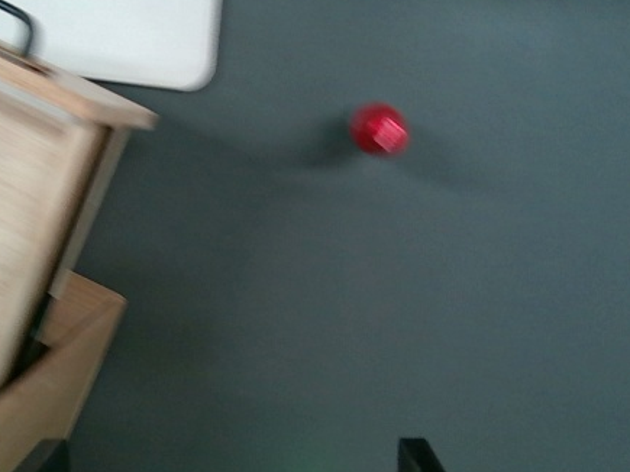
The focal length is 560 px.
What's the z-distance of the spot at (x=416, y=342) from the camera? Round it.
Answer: 73 centimeters from the camera.
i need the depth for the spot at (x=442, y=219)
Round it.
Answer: The depth is 69 centimeters.
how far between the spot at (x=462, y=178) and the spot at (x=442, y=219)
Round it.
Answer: Straight line: 5 centimeters.
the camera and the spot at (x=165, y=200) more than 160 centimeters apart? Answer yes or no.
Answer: no
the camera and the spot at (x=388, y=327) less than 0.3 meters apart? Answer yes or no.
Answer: no
